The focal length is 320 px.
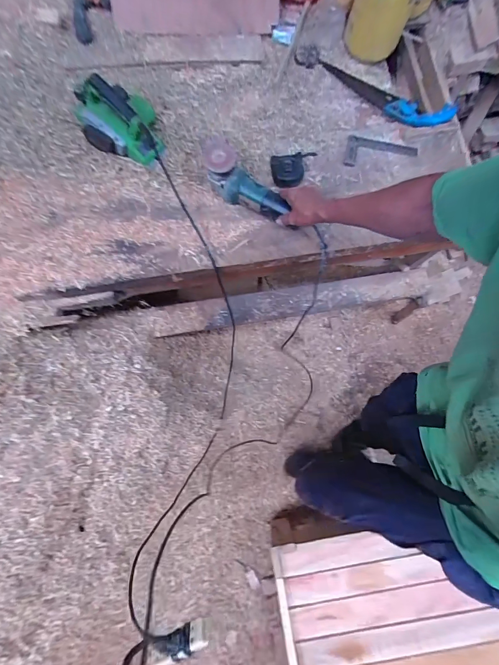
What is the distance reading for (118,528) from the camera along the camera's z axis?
3.531ft

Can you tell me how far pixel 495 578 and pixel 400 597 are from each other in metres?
0.576

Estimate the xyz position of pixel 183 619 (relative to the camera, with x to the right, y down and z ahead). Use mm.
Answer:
(-238, 1039, 1155)

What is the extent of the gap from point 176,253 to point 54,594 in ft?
3.513

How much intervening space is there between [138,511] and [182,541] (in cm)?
25.9

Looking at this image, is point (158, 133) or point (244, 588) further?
point (244, 588)

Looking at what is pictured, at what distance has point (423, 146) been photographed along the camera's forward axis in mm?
878

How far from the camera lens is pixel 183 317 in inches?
45.08

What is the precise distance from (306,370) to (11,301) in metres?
1.124

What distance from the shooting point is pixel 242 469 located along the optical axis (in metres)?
1.319

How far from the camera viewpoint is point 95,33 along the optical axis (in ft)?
2.756

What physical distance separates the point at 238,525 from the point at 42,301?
1.088 metres

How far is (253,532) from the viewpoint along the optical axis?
50.25 inches

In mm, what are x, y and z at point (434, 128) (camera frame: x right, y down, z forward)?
(512, -562, 880)

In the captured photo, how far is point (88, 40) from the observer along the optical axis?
2.755 feet

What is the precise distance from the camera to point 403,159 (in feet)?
2.874

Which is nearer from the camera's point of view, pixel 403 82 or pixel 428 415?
pixel 428 415

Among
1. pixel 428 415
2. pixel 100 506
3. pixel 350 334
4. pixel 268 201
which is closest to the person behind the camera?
pixel 428 415

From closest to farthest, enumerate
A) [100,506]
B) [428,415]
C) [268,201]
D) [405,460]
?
1. [428,415]
2. [405,460]
3. [268,201]
4. [100,506]

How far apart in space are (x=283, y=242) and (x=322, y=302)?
446mm

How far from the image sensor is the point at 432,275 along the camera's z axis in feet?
4.232

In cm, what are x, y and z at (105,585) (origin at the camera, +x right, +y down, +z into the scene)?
(-47.7, 83.9, 105.8)

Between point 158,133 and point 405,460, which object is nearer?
point 405,460
